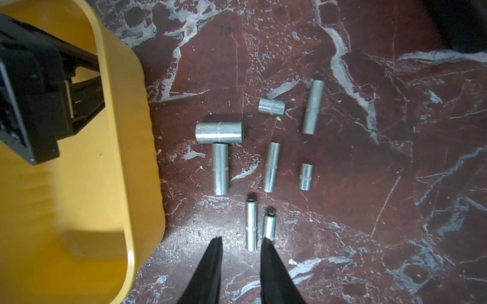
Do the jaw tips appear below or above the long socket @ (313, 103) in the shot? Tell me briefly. In the shot, the jaw tips are below the long socket @ (313, 103).
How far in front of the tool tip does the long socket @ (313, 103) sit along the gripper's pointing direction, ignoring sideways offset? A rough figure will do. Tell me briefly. Roughly 10 centimeters ahead of the tips.
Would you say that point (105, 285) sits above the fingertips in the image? No.
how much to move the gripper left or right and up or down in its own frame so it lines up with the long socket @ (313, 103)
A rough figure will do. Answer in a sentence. You'd move 7 centimeters to the right and 5 centimeters up.
